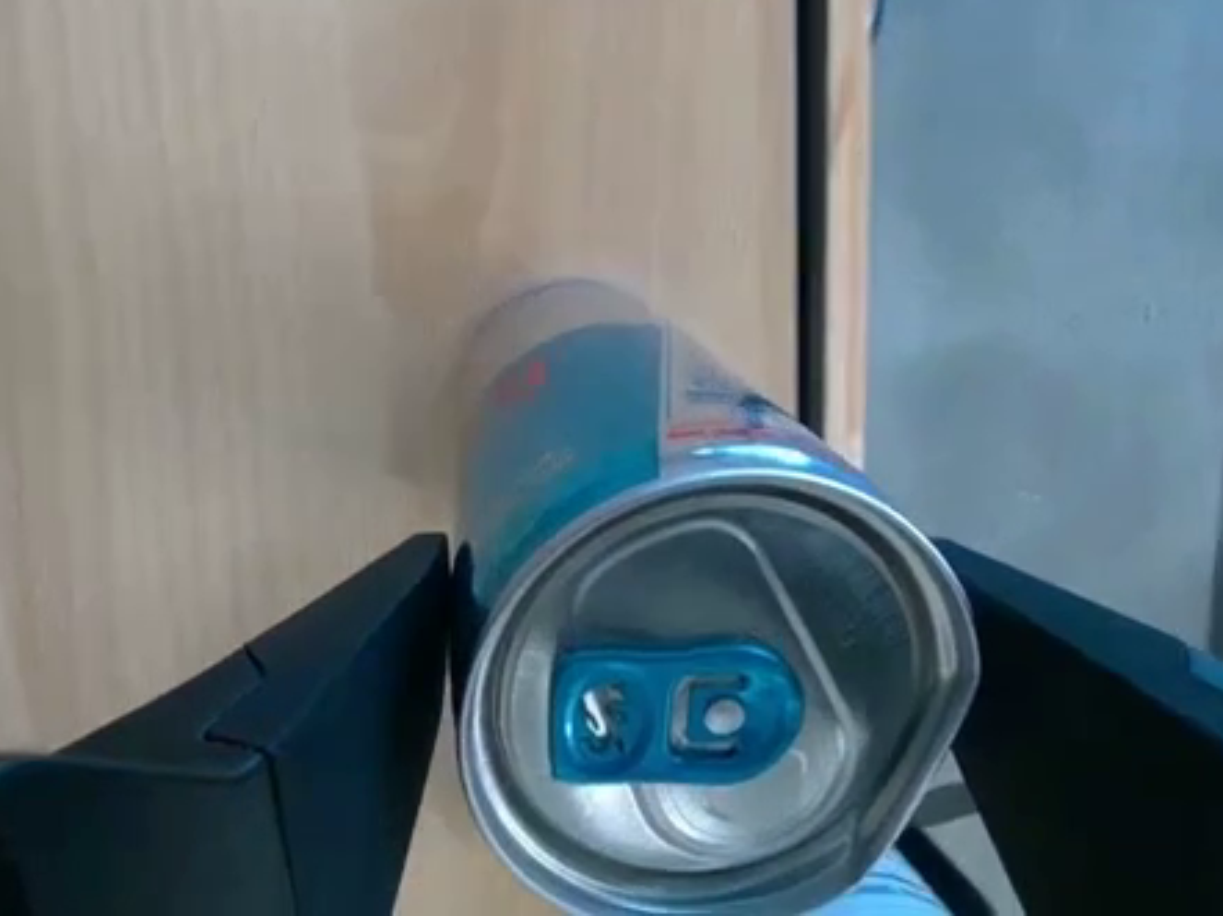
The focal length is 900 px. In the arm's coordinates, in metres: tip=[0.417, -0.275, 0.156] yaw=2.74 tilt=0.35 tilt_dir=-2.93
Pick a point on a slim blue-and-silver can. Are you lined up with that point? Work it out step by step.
Slim blue-and-silver can: pixel (715, 648)
Going straight down, the gripper lands at: (705, 573)
Offset right in the picture ≈ -0.009 m
Offset up in the picture ≈ 0.001 m
Picture right, in the arm's axes = (cos(yaw), sin(yaw)) = (cos(2.74), sin(2.74)) = (-0.920, 0.391)
Picture up, in the arm's axes = (-sin(yaw), cos(yaw)) = (-0.391, -0.920)
Move = offset right × picture right + offset up × picture up = -0.009 × (-0.920, 0.391) + 0.001 × (-0.391, -0.920) = (0.008, -0.004) m
Goal = tip + move = (0.417, -0.275) + (0.008, -0.004) = (0.425, -0.279) m
Distance to move = √(0.008² + (-0.004)²) = 0.009 m
Lined up (within 0.02 m)? 0.009 < 0.02, so yes
